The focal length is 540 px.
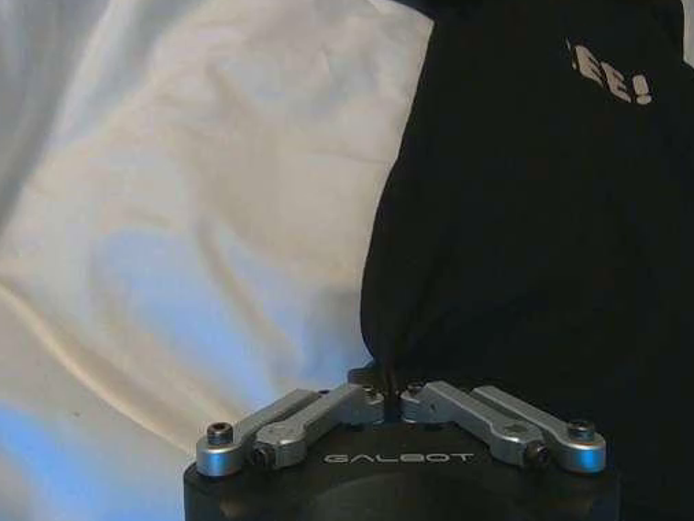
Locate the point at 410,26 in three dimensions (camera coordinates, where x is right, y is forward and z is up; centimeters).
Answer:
(4.9, 41.3, 18.1)

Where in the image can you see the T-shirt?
(572, 232)

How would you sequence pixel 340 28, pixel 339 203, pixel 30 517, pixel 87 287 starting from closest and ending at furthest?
pixel 30 517
pixel 87 287
pixel 339 203
pixel 340 28

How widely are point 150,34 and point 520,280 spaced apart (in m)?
0.250

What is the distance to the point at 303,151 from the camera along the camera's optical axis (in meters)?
0.286

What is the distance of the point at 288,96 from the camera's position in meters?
0.306

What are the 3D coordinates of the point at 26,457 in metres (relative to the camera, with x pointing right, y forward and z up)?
(-0.097, 0.164, -0.059)

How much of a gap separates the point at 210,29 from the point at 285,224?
0.492 ft

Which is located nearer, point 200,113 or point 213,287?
point 213,287

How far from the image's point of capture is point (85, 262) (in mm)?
220

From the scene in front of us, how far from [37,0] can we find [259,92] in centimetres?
11.6

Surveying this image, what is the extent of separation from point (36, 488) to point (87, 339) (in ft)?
0.187

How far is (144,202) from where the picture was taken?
240mm

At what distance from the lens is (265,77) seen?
1.018 ft

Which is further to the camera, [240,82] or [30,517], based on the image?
[240,82]

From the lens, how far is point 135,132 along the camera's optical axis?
0.265m

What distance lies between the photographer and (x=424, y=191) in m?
0.287

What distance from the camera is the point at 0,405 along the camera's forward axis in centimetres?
16.6
